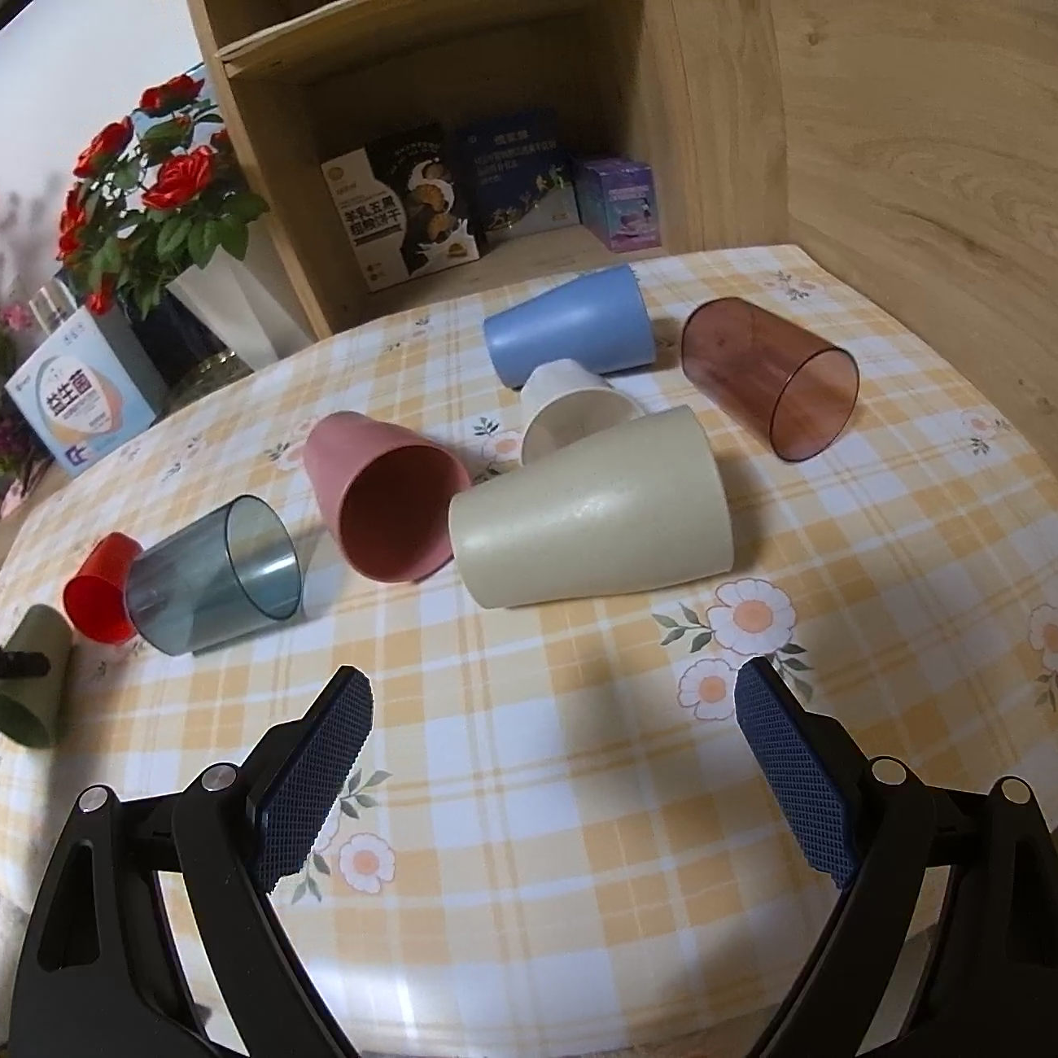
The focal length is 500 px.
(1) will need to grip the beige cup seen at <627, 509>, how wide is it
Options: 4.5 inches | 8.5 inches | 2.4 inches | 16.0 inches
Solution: 2.4 inches
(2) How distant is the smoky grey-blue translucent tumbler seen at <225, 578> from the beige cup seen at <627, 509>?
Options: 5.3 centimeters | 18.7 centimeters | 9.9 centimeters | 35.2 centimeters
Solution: 18.7 centimeters
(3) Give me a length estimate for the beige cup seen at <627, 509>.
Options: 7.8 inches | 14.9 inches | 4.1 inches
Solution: 4.1 inches
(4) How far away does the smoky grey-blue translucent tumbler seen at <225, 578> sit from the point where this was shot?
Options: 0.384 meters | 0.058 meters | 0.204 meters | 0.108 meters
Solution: 0.204 meters
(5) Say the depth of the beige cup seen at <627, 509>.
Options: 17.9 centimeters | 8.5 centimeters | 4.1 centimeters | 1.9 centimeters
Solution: 17.9 centimeters
